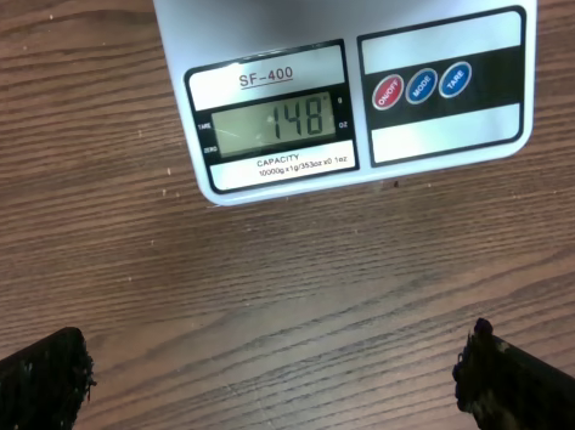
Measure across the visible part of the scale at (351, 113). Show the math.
Real size ≈ 15.4 cm
Edges: (176, 99), (534, 99)
Size in the image = 534 - 176 = 358 px
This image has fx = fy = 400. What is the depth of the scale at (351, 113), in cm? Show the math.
Depth = focal length · real size / size in the image = 400 · 15.4 / 358 = 17.2 cm
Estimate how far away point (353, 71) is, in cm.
16.6
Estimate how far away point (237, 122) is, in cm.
17.3
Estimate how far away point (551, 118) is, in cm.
18.8
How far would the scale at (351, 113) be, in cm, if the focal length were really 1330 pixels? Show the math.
Depth = focal length · real size / size in the image = 1330 · 15.4 / 358 = 57.2 cm
